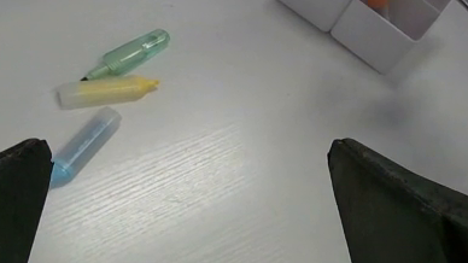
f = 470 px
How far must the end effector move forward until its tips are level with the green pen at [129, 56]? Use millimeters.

274 mm

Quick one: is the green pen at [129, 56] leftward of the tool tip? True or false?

true

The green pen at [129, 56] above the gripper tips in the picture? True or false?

true

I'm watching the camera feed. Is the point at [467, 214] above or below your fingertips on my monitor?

below

